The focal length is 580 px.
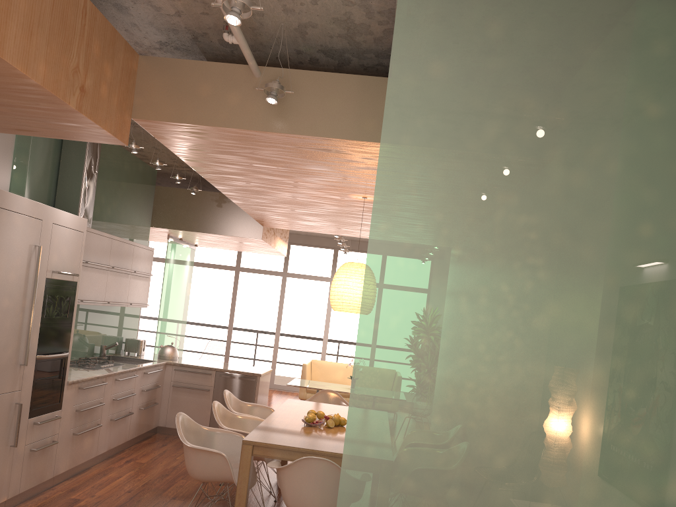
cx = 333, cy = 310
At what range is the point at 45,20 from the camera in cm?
267

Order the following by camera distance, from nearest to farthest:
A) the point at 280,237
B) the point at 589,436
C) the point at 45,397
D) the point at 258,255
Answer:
the point at 589,436 < the point at 45,397 < the point at 280,237 < the point at 258,255

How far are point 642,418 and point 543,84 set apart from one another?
4.70 ft

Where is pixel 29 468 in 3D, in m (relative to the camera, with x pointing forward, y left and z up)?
(4.51, 2.36, -1.22)

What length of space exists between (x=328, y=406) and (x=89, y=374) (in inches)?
90.0

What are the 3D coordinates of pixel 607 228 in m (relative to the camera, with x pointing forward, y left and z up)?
(2.40, -1.12, 0.34)

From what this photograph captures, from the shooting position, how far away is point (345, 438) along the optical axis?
246cm

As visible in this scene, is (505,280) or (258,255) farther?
(258,255)

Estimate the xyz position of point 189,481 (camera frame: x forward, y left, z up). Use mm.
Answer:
(5499, 1360, -1618)

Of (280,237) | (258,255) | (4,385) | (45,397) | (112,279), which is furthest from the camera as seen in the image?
(258,255)

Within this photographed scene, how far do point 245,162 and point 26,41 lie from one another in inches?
78.4

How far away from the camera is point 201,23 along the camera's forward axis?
3561mm

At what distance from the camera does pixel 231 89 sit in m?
3.60

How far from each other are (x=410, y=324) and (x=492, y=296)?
0.36m

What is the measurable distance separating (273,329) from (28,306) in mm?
8132

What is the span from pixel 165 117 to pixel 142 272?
3.55 metres

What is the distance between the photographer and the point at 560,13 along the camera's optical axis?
7.95ft

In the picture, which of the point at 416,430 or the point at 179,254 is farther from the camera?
the point at 179,254

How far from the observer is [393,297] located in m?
2.46

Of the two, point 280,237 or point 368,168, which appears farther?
point 280,237

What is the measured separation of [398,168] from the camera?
2463mm

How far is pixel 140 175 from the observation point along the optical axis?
24.6 ft

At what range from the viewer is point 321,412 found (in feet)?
16.5
